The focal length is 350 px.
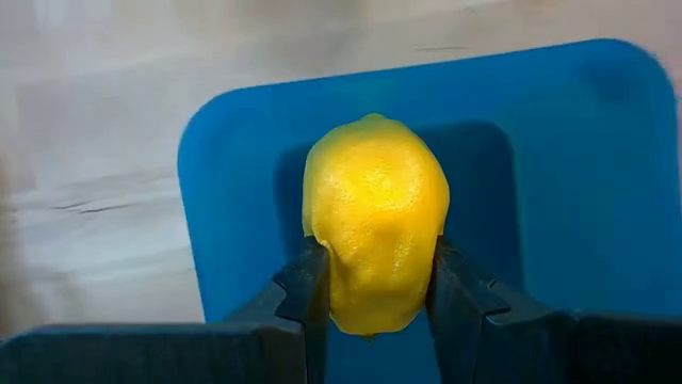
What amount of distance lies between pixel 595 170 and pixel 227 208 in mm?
160

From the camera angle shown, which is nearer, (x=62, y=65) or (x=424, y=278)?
(x=424, y=278)

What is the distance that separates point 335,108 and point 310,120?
0.012 meters

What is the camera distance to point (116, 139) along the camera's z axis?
0.154 metres

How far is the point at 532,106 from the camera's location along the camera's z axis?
0.475 feet

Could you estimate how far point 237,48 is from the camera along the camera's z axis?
0.492ft

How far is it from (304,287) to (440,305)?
30 mm

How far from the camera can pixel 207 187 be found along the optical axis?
0.150 metres

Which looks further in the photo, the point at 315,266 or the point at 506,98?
the point at 506,98

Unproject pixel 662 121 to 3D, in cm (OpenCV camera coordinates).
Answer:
(13.6, -3.1, 14.5)

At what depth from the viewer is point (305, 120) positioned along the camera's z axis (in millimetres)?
146

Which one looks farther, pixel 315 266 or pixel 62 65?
pixel 62 65

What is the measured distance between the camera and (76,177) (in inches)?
6.12

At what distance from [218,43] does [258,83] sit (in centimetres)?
2.4

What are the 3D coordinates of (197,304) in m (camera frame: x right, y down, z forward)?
(-0.068, 0.051, 0.160)

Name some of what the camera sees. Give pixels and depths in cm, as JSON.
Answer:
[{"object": "lemon", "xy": [375, 223], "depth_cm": 9.1}]

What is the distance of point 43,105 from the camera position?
6.02 inches

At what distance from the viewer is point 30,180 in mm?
156
